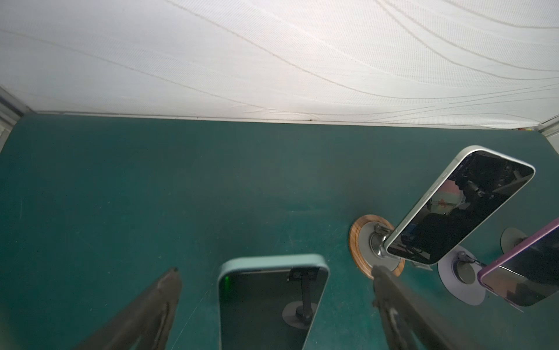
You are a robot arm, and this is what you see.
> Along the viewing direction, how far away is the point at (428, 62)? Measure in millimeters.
323
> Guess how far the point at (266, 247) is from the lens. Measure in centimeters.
29.2
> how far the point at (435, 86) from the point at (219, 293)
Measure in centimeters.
46.6
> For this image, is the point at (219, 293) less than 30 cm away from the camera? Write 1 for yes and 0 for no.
1
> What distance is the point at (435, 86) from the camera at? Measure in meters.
0.365
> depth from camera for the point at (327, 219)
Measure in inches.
12.8
